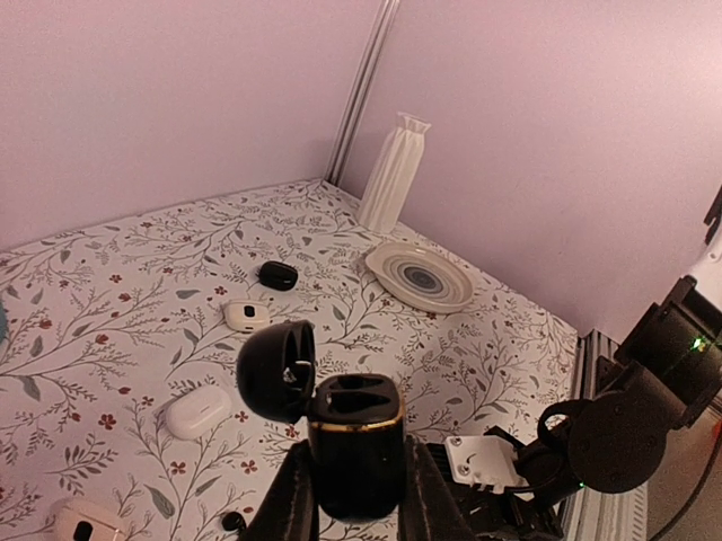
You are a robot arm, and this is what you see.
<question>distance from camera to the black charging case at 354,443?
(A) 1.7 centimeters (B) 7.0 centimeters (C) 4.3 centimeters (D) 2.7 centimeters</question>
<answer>B</answer>
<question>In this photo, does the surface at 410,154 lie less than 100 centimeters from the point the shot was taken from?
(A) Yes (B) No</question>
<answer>A</answer>
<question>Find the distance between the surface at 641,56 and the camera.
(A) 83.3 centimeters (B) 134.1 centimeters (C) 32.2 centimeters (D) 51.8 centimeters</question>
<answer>D</answer>
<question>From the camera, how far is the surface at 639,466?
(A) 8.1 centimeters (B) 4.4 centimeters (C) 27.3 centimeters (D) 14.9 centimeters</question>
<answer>D</answer>
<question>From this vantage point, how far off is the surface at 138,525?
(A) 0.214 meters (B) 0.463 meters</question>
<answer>A</answer>
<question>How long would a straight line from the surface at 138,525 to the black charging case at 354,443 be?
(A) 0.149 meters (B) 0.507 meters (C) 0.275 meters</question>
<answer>C</answer>
